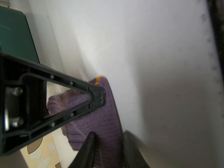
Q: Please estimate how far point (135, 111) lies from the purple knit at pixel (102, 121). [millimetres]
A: approx. 33 mm
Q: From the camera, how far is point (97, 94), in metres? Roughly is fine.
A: approx. 0.09 m
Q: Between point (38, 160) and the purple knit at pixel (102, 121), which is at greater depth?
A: point (38, 160)
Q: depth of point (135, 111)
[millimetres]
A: approx. 82 mm
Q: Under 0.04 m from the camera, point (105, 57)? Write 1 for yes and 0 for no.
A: 0
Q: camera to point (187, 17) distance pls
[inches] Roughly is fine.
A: approx. 2 in
